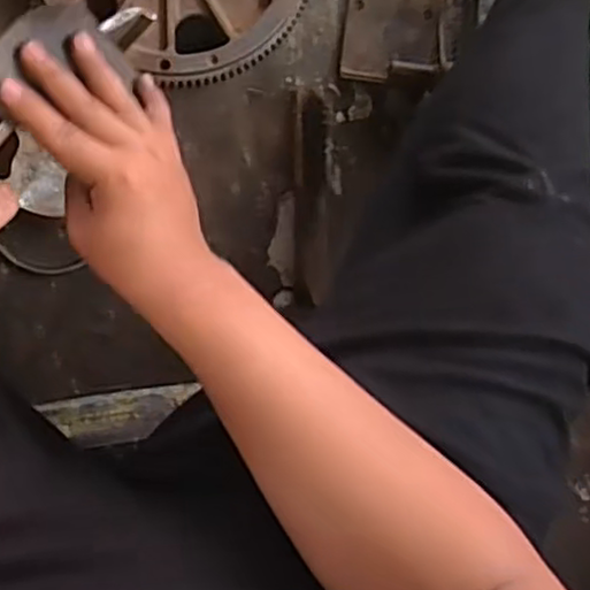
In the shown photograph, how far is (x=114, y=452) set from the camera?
59.0 cm

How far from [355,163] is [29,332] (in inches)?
15.48

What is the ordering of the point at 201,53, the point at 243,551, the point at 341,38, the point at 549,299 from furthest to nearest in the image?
the point at 341,38, the point at 201,53, the point at 549,299, the point at 243,551

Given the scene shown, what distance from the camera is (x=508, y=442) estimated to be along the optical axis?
555mm

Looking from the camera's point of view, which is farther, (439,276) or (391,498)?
(439,276)

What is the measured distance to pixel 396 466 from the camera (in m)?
0.463

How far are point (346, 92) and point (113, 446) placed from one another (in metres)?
0.469

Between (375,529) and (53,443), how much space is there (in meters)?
0.209

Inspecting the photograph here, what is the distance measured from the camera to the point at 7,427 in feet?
1.636

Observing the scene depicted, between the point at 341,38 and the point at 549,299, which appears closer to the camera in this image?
the point at 549,299

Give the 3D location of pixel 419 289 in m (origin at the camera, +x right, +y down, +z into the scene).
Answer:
(0.092, -0.007, 0.614)

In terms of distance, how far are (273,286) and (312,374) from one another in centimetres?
37.1

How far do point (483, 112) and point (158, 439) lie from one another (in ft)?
1.336

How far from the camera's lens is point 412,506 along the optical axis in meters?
0.457

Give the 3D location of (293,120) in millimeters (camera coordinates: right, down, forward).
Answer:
(-2, -189, 825)

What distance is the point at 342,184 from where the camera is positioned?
858 mm

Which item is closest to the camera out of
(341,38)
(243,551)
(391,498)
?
(391,498)

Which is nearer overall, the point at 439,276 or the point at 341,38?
the point at 439,276

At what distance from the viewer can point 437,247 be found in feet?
2.047

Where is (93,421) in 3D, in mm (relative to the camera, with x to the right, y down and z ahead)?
(-177, 109, 681)

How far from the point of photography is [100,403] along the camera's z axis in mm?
754

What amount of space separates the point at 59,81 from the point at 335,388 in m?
0.249

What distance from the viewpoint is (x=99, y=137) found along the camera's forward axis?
444mm
